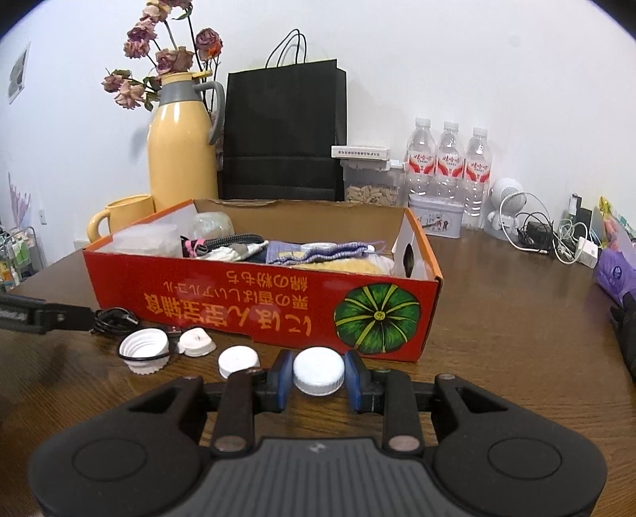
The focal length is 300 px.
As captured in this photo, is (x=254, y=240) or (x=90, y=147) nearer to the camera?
(x=254, y=240)

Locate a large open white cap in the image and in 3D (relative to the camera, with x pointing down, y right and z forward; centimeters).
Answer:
[145, 352], at (4.9, -12.8, 18.8)

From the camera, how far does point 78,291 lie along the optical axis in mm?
297

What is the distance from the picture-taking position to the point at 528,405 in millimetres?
164

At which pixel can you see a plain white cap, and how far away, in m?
(239, 360), 0.197 m

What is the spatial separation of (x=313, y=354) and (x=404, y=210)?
0.294m

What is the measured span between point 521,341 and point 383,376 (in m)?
0.218

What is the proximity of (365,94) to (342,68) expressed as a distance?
84mm

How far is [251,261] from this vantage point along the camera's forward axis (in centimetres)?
29.3

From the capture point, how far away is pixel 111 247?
0.862 ft

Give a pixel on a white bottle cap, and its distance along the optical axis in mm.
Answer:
(318, 370), 129 mm

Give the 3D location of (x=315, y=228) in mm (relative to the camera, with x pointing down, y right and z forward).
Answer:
(-81, -5, 408)

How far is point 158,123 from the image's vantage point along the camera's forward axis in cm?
42.7

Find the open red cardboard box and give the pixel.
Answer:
[258,310]

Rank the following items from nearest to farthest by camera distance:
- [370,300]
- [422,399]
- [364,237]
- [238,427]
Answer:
[238,427], [422,399], [370,300], [364,237]

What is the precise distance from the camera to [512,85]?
0.431 metres

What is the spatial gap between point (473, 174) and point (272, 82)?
1.470 ft

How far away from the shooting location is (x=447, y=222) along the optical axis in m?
0.497

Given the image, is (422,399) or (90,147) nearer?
(422,399)

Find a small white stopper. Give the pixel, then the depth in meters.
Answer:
[197, 342], 0.212 meters

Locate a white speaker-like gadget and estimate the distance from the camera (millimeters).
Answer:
(505,203), 500 millimeters

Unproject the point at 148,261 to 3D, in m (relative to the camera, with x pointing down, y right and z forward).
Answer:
(-0.020, -0.137, 0.210)

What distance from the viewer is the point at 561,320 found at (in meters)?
0.258
